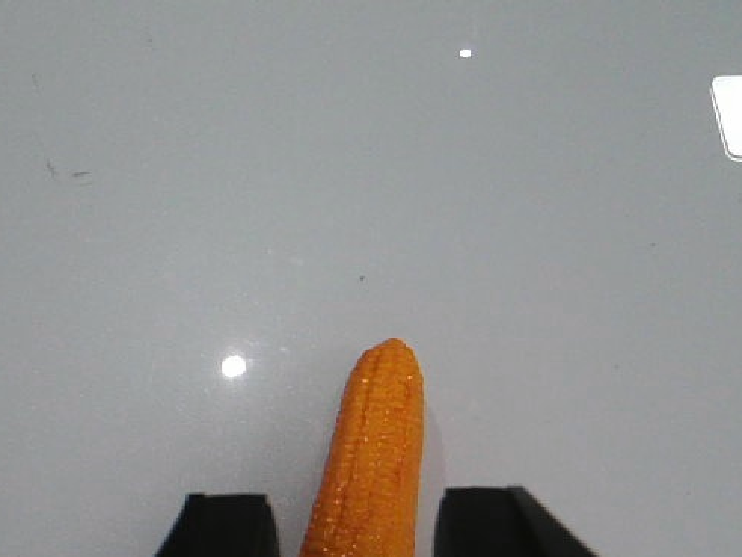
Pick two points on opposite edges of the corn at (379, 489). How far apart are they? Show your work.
Actual size: about 3.9 cm
Opposite edges: (324, 474), (416, 500)
Size in the image = sqrt((416 - 324)^2 + (500 - 474)^2) = 96 px
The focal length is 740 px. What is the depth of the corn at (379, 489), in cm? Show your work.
Depth = focal length * actual size / size in the image = 740 * 3.9 / 96 = 30.1 cm
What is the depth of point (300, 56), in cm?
52.2
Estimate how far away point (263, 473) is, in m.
0.359
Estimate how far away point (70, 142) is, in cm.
49.1
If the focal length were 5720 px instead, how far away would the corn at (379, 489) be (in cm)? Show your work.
Depth = focal length * actual size / size in the image = 5720 * 3.9 / 96 = 232.4 cm
